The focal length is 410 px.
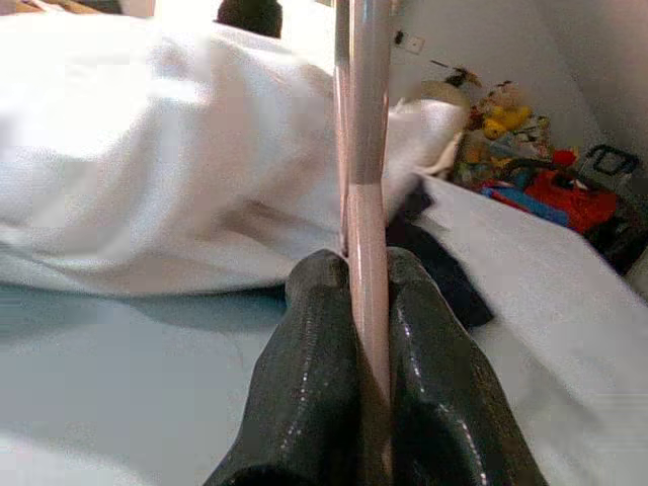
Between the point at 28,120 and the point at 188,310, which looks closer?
the point at 28,120

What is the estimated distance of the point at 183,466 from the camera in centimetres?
13.9

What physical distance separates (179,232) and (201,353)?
5.7 cm

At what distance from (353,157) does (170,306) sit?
0.154 m

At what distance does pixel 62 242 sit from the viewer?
162mm

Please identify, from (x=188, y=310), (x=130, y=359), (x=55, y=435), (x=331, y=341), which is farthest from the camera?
(x=188, y=310)

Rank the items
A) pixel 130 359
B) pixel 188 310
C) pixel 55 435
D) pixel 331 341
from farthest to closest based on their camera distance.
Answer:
pixel 188 310 > pixel 130 359 > pixel 55 435 > pixel 331 341

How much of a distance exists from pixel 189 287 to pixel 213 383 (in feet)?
0.163

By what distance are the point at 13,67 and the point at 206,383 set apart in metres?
0.152

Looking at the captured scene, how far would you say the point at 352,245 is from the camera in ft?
0.250

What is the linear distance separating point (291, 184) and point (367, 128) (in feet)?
0.403

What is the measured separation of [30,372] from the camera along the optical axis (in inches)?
5.91

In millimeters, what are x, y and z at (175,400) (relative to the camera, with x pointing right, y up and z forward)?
(-58, -64, 159)

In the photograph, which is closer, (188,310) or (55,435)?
(55,435)

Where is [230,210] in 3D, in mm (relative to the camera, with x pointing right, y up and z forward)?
(-41, 12, 180)

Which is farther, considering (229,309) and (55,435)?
(229,309)

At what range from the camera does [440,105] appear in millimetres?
247

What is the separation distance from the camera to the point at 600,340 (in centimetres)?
34.5

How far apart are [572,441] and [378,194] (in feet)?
0.733

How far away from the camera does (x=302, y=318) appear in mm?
66

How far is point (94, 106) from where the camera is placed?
0.157m

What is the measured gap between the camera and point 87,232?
0.520 ft

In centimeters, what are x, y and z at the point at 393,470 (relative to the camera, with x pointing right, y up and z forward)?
(1.1, -3.6, 6.3)
